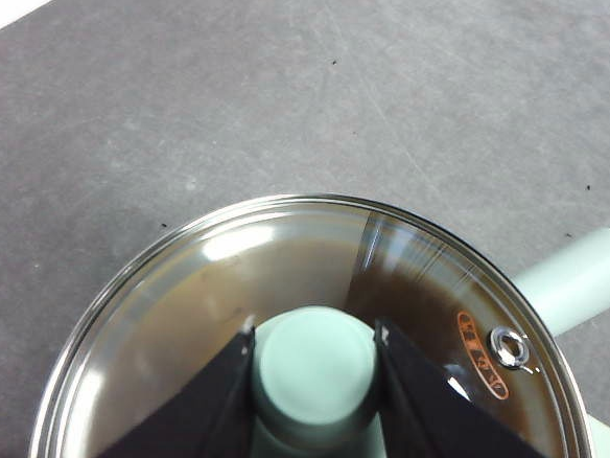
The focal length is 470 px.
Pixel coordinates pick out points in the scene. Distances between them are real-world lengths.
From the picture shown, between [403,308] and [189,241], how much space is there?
78mm

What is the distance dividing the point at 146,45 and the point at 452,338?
417mm

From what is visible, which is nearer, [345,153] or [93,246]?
[93,246]

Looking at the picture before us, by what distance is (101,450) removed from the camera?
0.14 m

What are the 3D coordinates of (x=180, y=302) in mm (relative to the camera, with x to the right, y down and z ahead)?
(-41, 24, 159)

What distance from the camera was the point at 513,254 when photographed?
0.34 m

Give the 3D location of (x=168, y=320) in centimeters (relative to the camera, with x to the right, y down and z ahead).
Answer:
(-4.4, 3.0, 15.6)

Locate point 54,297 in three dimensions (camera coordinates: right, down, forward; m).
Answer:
(-0.163, 0.045, 0.315)

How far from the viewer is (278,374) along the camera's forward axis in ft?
0.34

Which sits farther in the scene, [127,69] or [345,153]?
[127,69]

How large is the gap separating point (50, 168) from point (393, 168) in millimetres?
267

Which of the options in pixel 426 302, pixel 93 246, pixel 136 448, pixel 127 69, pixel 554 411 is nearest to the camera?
pixel 136 448

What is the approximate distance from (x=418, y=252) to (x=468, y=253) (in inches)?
0.68

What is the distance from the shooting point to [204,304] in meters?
0.16

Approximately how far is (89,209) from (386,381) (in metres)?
0.31

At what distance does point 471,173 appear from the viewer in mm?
377

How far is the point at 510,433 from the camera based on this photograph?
73mm

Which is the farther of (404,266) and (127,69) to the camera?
(127,69)

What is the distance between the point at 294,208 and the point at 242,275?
1.23 inches

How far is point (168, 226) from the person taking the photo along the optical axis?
345mm

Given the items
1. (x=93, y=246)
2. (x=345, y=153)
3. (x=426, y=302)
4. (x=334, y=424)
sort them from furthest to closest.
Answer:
(x=345, y=153)
(x=93, y=246)
(x=426, y=302)
(x=334, y=424)

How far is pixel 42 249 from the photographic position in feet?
1.09

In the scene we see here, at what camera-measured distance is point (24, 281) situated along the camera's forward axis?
32.0 centimetres
